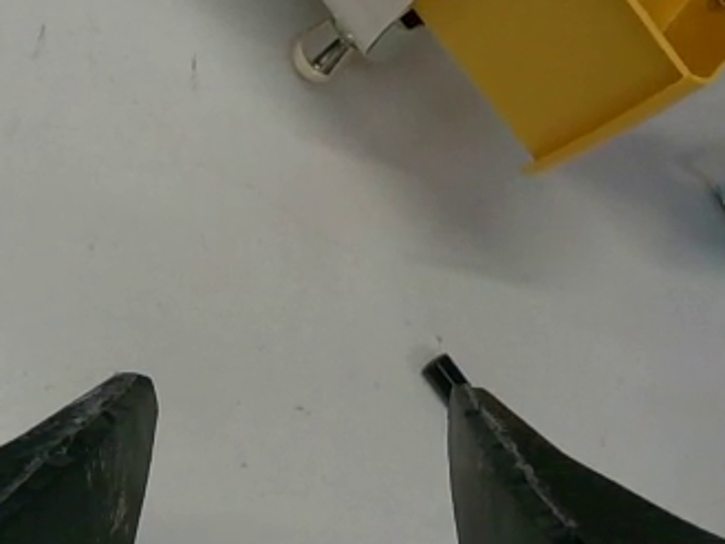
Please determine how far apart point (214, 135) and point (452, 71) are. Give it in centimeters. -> 14 cm
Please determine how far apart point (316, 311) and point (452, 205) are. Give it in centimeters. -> 10 cm
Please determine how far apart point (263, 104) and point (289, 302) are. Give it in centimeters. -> 9 cm
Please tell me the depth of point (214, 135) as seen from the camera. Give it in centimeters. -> 37 cm
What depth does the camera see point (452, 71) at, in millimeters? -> 445 mm
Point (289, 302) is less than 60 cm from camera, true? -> yes
